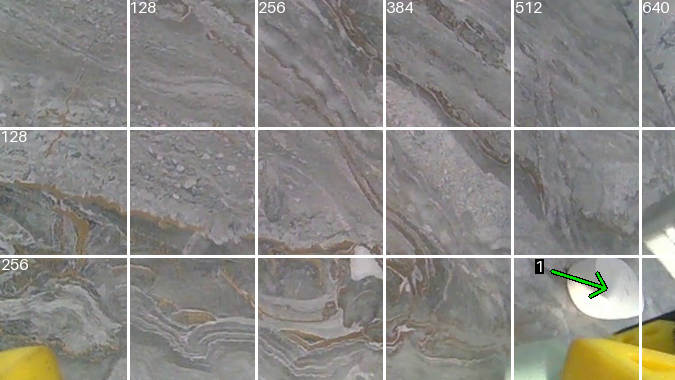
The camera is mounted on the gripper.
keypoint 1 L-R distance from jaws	19.7 cm to the right.
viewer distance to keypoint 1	32.8 cm.
